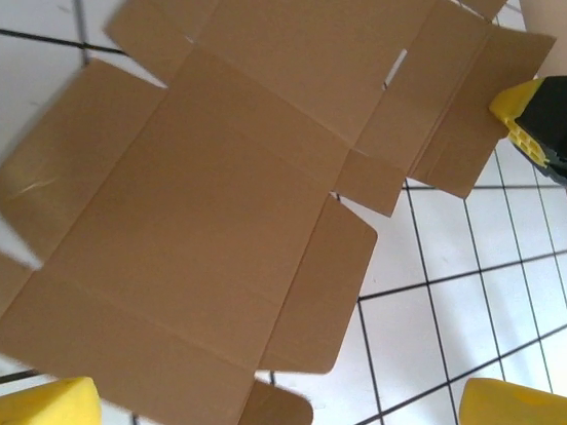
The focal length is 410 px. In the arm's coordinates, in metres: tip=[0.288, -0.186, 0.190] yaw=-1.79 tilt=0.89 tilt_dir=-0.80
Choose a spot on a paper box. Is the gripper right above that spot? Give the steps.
Paper box: pixel (202, 206)
Spot straight below the gripper: (106, 368)
Error right in the picture ≈ 0.054 m
Error up in the picture ≈ 0.109 m
Picture right, in the arm's axes = (cos(yaw), sin(yaw)) = (cos(-1.79), sin(-1.79)) = (-0.217, -0.976)
Picture up, in the arm's axes = (-sin(yaw), cos(yaw)) = (0.976, -0.217)
Move = error right × picture right + error up × picture up = 0.054 × (-0.217, -0.976) + 0.109 × (0.976, -0.217) = (0.095, -0.076) m
Target = tip + move = (0.288, -0.186) + (0.095, -0.076) = (0.383, -0.262) m
Distance to move = √(0.095² + (-0.076)²) = 0.122 m
Lined up (within 0.02 m)? 0.122 ≥ 0.02, so no
